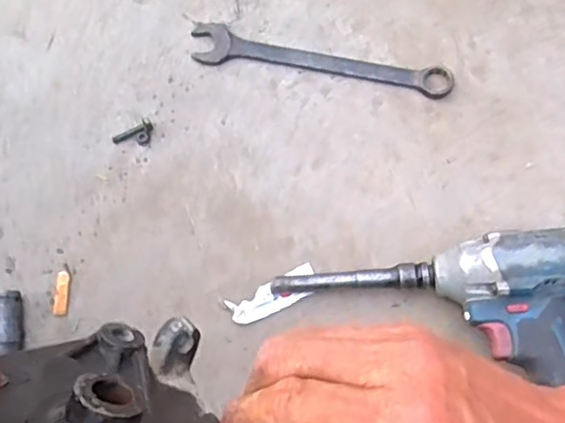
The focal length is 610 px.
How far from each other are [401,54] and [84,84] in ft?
0.989

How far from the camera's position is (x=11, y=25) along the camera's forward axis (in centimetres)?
59.1

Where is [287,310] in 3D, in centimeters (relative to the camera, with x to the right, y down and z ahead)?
(0.4, 8.2, 51.2)

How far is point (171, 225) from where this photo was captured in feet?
1.768

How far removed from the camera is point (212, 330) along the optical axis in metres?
0.507

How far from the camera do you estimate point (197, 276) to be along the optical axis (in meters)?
0.523

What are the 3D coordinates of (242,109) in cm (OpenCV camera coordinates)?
(-3.7, -9.4, 56.2)

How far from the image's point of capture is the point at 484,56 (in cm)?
57.3

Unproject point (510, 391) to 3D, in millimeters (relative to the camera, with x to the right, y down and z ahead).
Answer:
(92, 72, 247)

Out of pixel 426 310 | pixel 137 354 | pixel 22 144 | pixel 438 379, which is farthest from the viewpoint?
pixel 22 144

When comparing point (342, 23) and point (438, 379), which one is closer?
point (438, 379)

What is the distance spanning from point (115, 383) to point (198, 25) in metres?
0.416

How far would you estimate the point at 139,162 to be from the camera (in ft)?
1.820

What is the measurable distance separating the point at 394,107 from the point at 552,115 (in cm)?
14.5

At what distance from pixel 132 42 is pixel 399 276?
334 millimetres

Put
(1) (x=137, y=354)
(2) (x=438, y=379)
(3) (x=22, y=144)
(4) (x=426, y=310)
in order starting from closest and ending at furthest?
(2) (x=438, y=379), (1) (x=137, y=354), (4) (x=426, y=310), (3) (x=22, y=144)

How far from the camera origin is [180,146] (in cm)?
55.7

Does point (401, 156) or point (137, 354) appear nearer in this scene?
point (137, 354)

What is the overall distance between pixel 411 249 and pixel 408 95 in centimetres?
14.4

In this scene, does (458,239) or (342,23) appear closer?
(458,239)

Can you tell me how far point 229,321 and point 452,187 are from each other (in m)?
0.226

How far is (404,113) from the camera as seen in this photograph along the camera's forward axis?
55.6 centimetres

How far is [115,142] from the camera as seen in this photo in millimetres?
560
